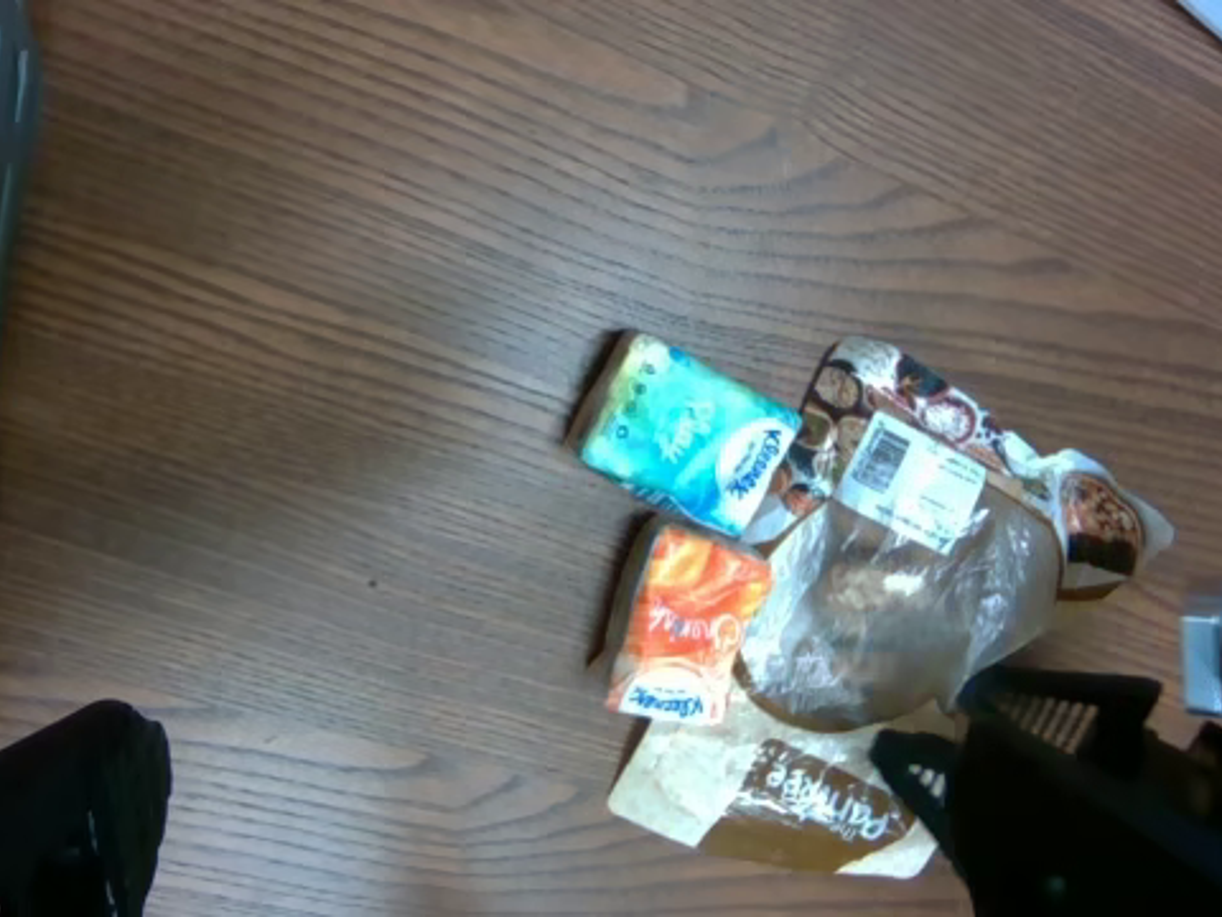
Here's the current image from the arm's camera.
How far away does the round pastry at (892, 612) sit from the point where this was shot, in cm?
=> approximately 34.7 centimeters
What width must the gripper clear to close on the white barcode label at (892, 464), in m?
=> approximately 0.043 meters
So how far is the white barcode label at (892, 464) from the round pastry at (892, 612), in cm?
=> approximately 6.4 centimeters
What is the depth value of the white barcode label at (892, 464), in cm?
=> approximately 33.4 centimeters
